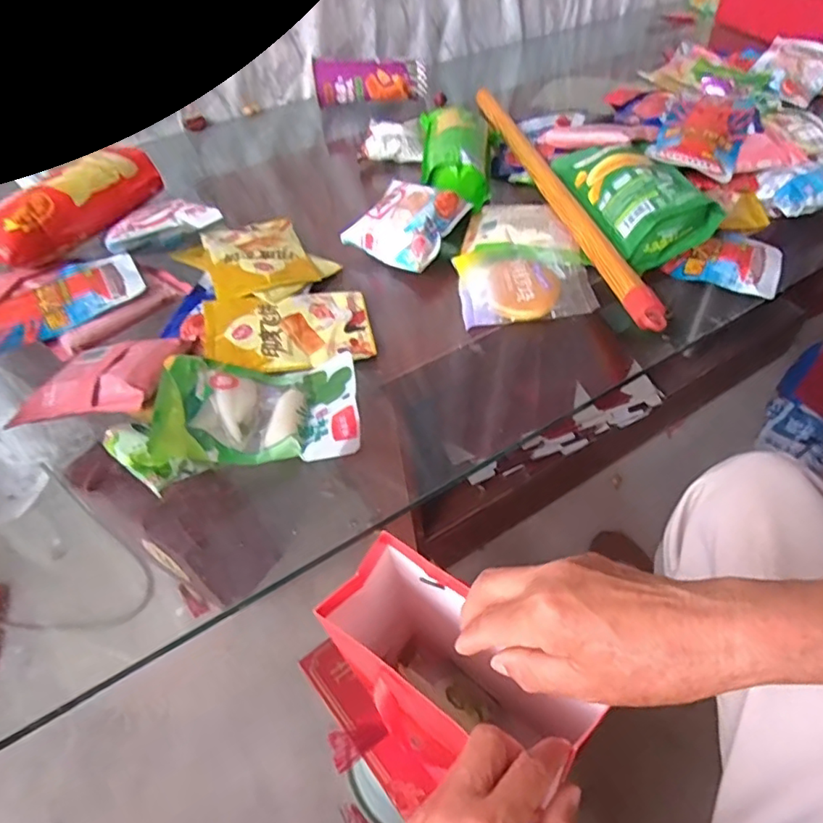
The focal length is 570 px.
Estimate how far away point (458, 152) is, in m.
0.676
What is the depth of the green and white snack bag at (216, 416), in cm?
46.1
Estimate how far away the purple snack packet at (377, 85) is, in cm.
87.3
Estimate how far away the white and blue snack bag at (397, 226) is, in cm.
62.7
